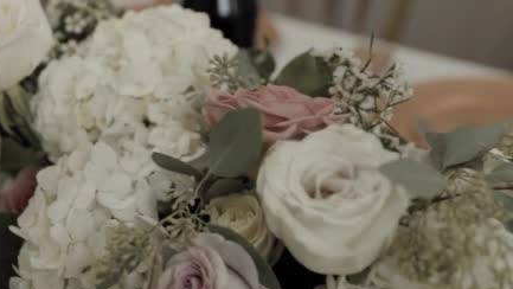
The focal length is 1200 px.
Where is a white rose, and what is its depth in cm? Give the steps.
Location: (332, 199)
Edge pixels: (293, 141), (372, 262)
Apparent size = sqrt((372 - 293)^2 + (262 - 141)^2) = 145 px
Physical size: about 7.8 cm
Depth = focal length * physical size / apparent size = 1200 * 7.8 / 145 = 64.6 cm
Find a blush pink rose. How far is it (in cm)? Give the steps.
Location: (275, 110)
Edge pixels: (205, 102), (345, 119)
Apparent size = sqrt((345 - 205)^2 + (119 - 102)^2) = 141 px
Physical size: about 8.5 cm
Depth = focal length * physical size / apparent size = 1200 * 8.5 / 141 = 72.3 cm
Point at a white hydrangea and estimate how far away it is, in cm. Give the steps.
Location: (132, 84)
Edge pixels: (39, 129), (229, 42)
Apparent size = sqrt((229 - 39)^2 + (129 - 42)^2) = 209 px
Physical size: about 14.4 cm
Depth = focal length * physical size / apparent size = 1200 * 14.4 / 209 = 82.7 cm
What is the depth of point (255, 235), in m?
0.695
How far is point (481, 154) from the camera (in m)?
0.722
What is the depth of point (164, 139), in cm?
75.9
